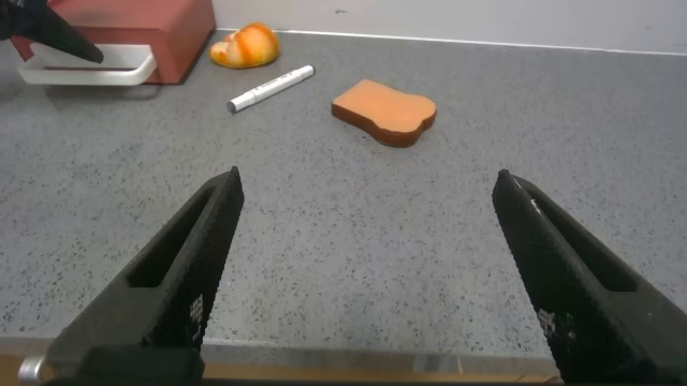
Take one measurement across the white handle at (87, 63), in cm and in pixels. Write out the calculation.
Real span ~ 15.6 cm
Opposite edges: (23, 63), (156, 65)
Span in the image = sqrt((156 - 23)**2 + (65 - 63)**2) = 133 px
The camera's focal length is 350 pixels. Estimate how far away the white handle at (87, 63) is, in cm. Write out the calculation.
Depth = focal length * real span / span in the image = 350 * 15.6 / 133 = 41.1 cm
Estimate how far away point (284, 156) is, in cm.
38.7
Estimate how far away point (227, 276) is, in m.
0.283
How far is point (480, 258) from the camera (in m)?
0.302
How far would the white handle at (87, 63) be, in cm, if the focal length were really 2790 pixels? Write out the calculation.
Depth = focal length * real span / span in the image = 2790 * 15.6 / 133 = 327.2 cm
